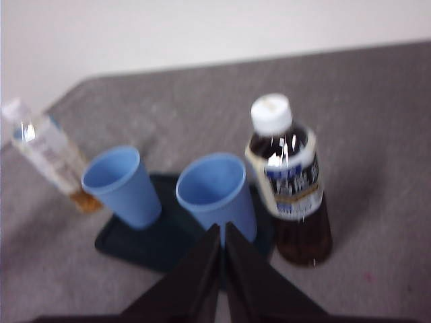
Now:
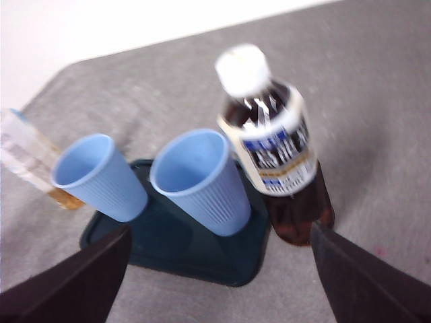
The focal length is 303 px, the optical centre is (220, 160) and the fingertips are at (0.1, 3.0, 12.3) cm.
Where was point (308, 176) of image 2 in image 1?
[315, 205]
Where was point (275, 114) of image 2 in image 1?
[295, 152]
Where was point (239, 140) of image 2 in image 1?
[263, 169]
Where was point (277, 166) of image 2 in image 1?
[291, 194]
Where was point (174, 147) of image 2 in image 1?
[196, 168]
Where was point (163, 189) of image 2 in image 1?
[185, 203]
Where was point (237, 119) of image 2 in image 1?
[262, 152]
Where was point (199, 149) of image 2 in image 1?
[218, 171]
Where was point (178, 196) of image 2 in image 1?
[198, 211]
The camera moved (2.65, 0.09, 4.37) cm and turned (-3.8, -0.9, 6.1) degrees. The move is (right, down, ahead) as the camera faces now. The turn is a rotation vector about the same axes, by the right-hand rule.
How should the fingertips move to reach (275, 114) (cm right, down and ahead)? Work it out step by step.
In image 1: (295, 152)
Lens distortion: small
Corrected for the turn = (295, 152) rotated by (3.8, 0.9, -6.1) degrees = (298, 124)
Shift in x = 298 - 275 = 23 px
Pixels from centre = 298 - 220 = 78 px
Depth = (focal length · move right - pixels from centre · move ahead) / shift = (303 · 2.65 - 78 · 4.37) / 23 = (802.95 - 340.86) / 23 = 462.09 / 23 = 20.1 cm
Right of the camera = (x - centre x) · depth / focal length = (275 - 220) · 20.1 / 303 = 3.6 cm
Down from the camera = (y - centre y) · depth / focal length = (114 - 160) · 20.1 / 303 = -3.1 cm
Offset = (right, down, depth) - fingertips = (3.6, -3.1, 20.1) - (0.1, 3.0, 12.3) = (3.5, -6.1, 7.8) cm
Between the fingers? no
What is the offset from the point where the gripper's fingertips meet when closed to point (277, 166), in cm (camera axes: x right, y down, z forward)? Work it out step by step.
In image 1: (291, 194)
Lens distortion: small
Corrected for the turn = (291, 194) rotated by (3.8, 0.9, -6.1) degrees = (298, 166)
Shift in x = 298 - 277 = 21 px
Pixels from centre = 298 - 220 = 78 px
Depth = (focal length · move right - pixels from centre · move ahead) / shift = (303 · 2.65 - 78 · 4.37) / 21 = (802.95 - 340.86) / 21 = 462.09 / 21 = 22.0 cm
Right of the camera = (x - centre x) · depth / focal length = (277 - 220) · 22.0 / 303 = 4.1 cm
Down from the camera = (y - centre y) · depth / focal length = (166 - 160) · 22.0 / 303 = 0.4 cm
Offset = (right, down, depth) - fingertips = (4.1, 0.4, 22.0) - (0.1, 3.0, 12.3) = (4.0, -2.6, 9.7) cm
Between the fingers? no
